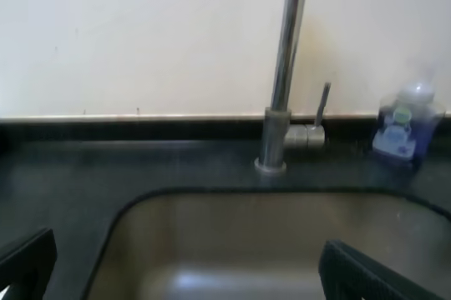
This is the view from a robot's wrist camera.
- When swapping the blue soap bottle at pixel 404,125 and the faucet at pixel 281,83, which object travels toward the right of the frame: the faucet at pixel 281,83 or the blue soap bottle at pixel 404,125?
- The faucet.
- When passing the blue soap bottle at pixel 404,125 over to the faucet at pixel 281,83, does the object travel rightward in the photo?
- No.
